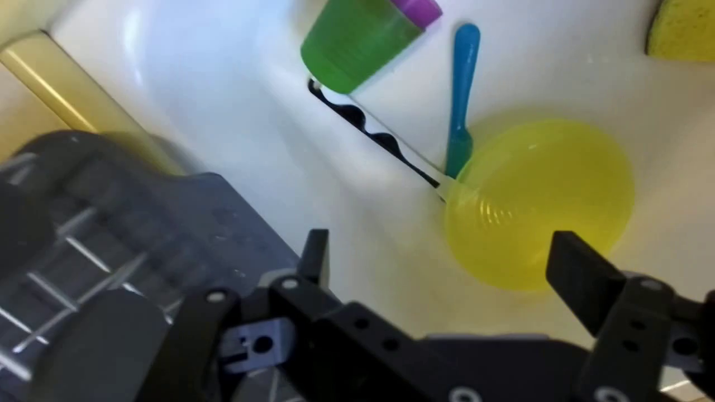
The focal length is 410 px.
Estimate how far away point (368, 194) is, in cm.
43.1
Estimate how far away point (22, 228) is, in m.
0.143
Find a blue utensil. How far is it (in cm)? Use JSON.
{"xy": [467, 37], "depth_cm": 36.1}
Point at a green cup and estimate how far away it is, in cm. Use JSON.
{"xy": [363, 31], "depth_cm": 30.3}
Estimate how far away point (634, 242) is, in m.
0.438
